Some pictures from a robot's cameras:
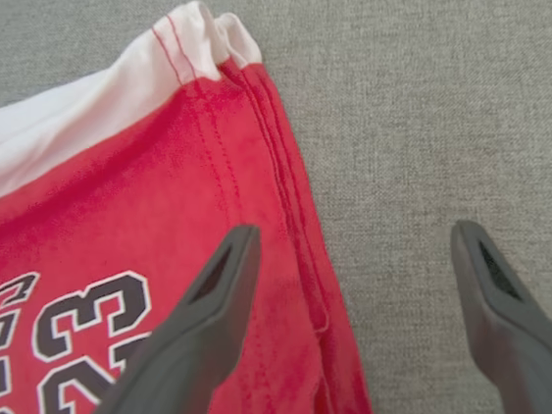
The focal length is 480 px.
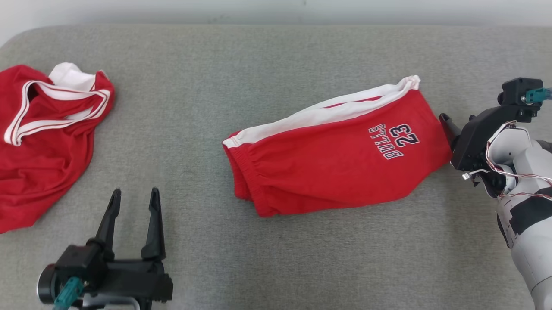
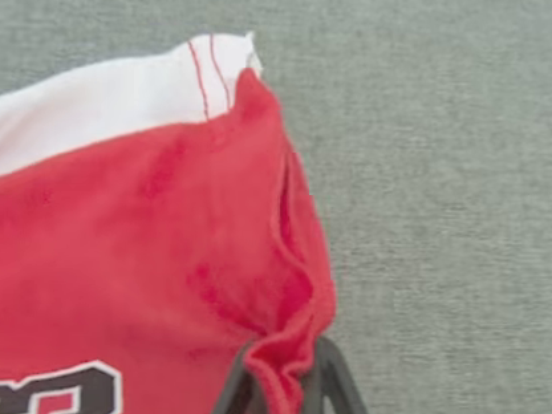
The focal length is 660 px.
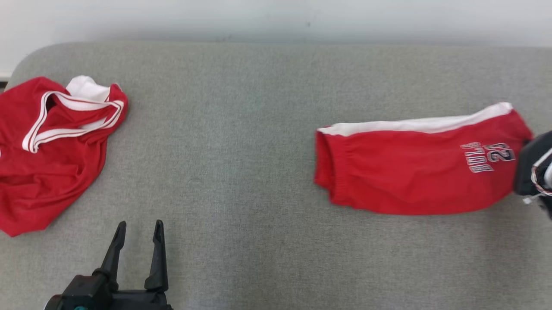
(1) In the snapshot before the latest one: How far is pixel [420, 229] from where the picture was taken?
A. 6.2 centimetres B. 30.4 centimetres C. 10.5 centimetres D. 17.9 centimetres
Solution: D.
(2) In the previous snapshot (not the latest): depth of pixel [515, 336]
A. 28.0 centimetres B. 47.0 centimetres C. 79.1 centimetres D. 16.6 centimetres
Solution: D.
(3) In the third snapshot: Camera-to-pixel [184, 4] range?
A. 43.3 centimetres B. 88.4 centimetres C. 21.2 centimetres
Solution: C.
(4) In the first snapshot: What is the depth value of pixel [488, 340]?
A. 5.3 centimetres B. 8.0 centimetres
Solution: B.
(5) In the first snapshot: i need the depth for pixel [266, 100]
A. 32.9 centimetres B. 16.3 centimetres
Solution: B.
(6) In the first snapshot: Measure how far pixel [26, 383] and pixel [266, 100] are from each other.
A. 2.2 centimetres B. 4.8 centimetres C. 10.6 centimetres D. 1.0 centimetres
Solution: C.
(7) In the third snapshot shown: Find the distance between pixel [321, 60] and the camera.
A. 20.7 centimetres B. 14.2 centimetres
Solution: A.
